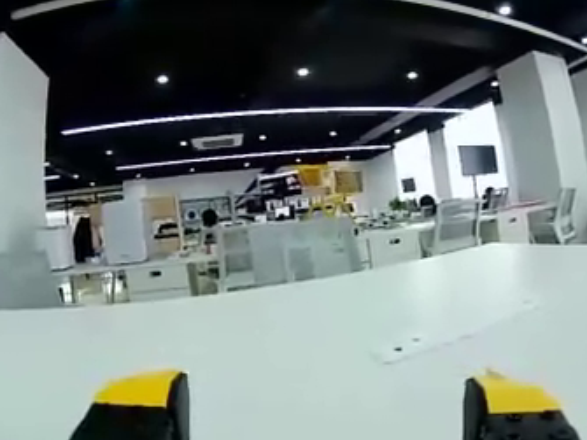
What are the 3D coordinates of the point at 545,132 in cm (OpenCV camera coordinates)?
(282.1, -95.7, 336.2)

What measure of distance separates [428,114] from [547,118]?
226.6 cm

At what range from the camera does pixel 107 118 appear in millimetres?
4714

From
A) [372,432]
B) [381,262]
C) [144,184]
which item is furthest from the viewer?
[144,184]

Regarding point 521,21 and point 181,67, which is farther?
point 181,67

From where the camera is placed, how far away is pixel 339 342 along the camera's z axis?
0.479 m

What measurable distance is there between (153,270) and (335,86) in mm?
3819

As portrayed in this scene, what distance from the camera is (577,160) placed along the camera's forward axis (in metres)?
3.345

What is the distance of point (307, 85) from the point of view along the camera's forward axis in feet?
15.773

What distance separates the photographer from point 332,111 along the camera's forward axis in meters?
5.199

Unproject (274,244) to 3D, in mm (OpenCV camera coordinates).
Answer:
(-77, 99, 1483)

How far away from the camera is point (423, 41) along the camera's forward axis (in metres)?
3.719

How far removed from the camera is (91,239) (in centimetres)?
279.0

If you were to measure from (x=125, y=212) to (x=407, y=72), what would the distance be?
13.229 ft

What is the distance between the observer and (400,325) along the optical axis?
51.2 cm

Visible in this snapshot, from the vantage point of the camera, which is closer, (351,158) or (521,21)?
(521,21)

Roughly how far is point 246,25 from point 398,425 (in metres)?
3.650

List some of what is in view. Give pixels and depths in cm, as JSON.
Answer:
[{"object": "white table", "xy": [258, 365], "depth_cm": 43.4}, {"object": "flat rectangular port strip", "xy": [440, 335], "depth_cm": 43.5}]
